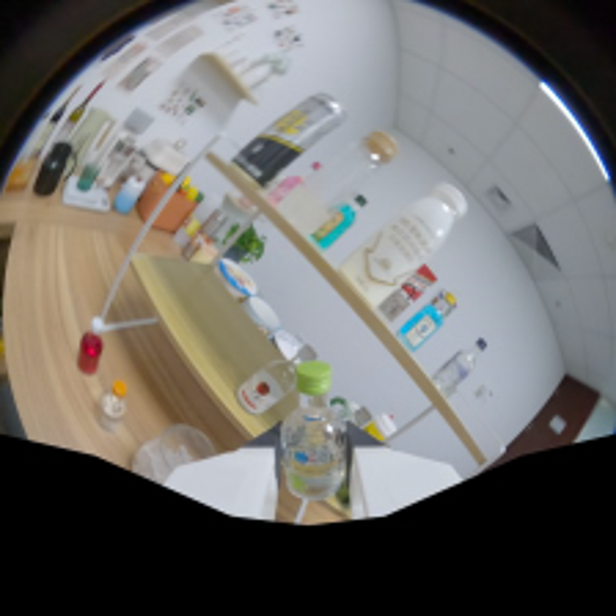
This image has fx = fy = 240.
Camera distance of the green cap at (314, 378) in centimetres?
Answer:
10.5
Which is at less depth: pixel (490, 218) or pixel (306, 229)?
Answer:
pixel (306, 229)
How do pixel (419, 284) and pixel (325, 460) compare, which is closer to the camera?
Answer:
pixel (325, 460)
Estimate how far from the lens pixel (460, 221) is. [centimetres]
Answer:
173.3
